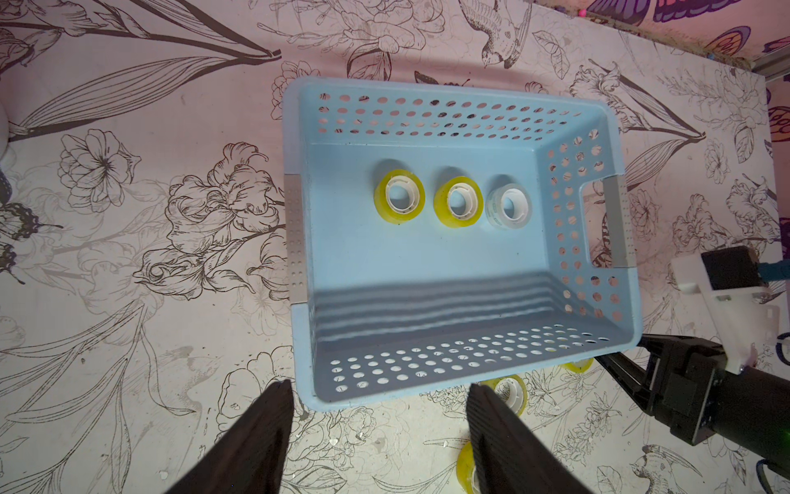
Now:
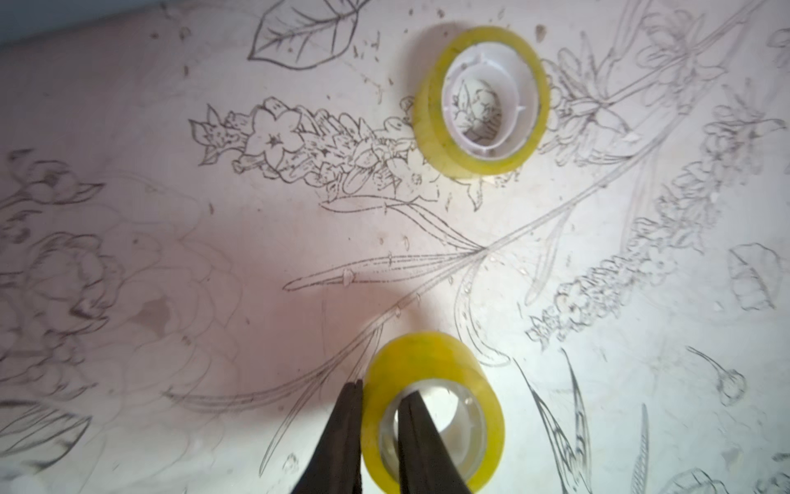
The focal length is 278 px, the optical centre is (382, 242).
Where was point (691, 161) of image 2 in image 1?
[580, 422]
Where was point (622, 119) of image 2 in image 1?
[554, 400]
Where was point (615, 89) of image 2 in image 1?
[552, 388]
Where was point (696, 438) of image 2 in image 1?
out of view
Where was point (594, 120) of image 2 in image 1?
[543, 398]
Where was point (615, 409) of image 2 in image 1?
out of view
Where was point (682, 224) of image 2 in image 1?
[576, 449]
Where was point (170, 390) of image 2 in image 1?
[376, 476]
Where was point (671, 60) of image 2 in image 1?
[573, 380]
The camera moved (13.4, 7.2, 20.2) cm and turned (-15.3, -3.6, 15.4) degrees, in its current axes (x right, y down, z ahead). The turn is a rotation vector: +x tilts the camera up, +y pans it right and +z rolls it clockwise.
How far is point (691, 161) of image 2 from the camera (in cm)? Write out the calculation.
In image 1: (580, 422)
Lens distortion: small, but non-square pixels can throw off triangulation
Estimated depth ≈ 13.1 cm
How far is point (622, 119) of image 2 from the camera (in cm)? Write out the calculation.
In image 1: (554, 400)
Lens distortion: small, but non-square pixels can throw off triangulation
Estimated depth ≈ 12.1 cm
